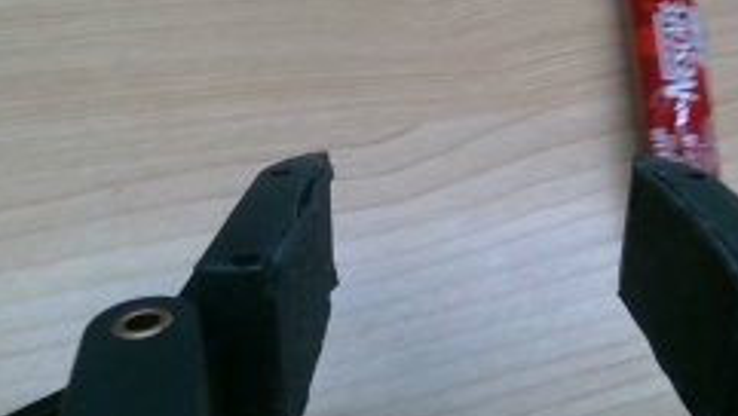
Based on this photo, what's the distance between the surface at x=289, y=93 and the surface at x=531, y=380? -> 3.7 in
how far away is the surface at x=197, y=74 from the camera in this shot -> 6.9 in
What is the depth value of the surface at x=32, y=188? -> 6.1 in
Check the photo: how much farther is the surface at x=531, y=380 than the surface at x=736, y=286? -> 2.6 in
For this image, is the surface at x=519, y=240 less than 11 in away from the camera? Answer yes or no. -> yes
Compute the depth of the surface at x=289, y=93 in camera coordinates. -> 6.8 in
What depth would a depth sensor at the camera report for the surface at x=457, y=292? -> 5.7 in
